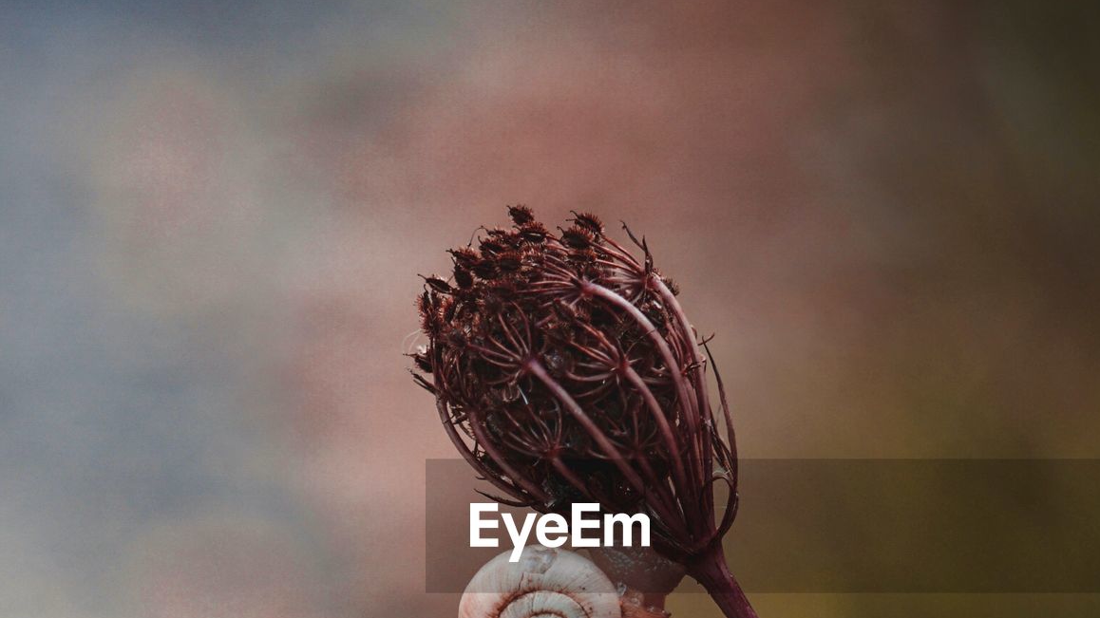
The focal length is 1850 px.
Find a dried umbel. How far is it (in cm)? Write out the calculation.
Location: (580, 381)
Opposite edges: (451, 252), (726, 529)
Size in pixels = sqrt((726 - 451)^2 + (529 - 252)^2) = 390 px
True size ≈ 2.9 cm
Depth = focal length * true size / size in pixels = 1850 * 2.9 / 390 = 13.8 cm
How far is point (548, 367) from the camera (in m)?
0.137
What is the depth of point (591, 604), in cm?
14.0
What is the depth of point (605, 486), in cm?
14.1
